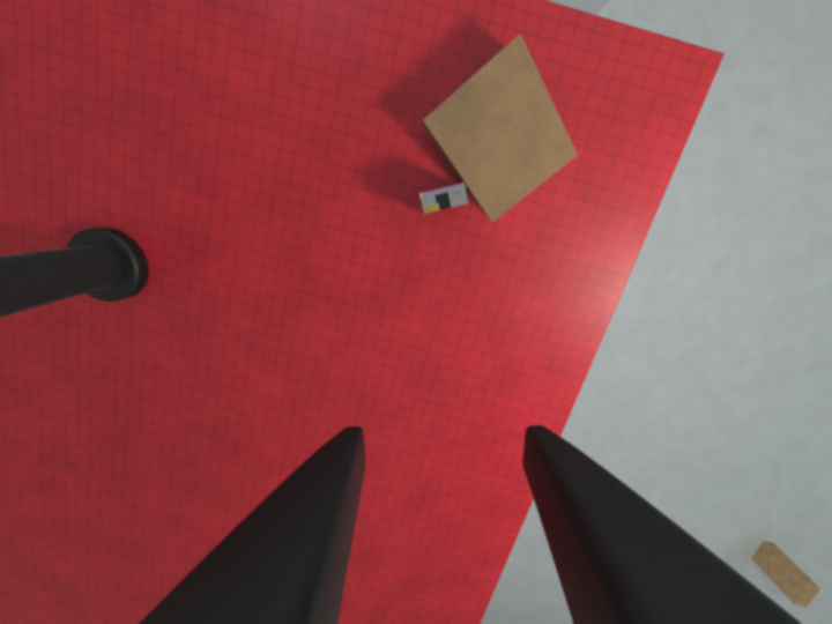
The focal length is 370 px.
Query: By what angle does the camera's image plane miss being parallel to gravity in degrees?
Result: 74
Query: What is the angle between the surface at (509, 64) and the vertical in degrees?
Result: 72
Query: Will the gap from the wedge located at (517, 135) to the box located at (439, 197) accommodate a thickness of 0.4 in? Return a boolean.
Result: false
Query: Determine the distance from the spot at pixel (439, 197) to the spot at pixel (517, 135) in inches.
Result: 4.4
